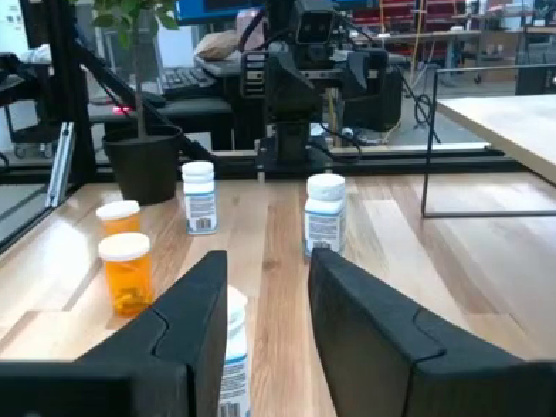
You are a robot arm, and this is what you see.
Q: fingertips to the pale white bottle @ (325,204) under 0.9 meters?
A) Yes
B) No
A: A
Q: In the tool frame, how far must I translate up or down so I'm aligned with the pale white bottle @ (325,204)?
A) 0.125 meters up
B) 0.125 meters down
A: B
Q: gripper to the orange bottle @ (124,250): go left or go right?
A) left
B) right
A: A
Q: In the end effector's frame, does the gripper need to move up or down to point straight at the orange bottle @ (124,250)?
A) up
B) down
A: B
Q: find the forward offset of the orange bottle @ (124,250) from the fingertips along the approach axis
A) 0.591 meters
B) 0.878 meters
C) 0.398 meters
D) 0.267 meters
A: D
